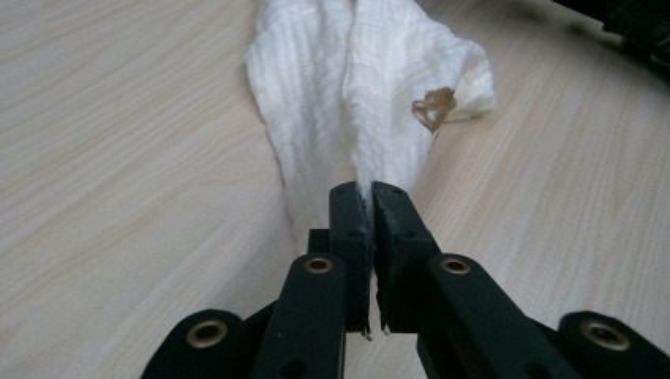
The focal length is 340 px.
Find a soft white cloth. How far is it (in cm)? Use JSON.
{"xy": [356, 67], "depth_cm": 17.8}
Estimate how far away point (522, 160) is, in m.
0.204
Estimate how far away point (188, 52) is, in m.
0.223
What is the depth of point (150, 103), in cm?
19.7
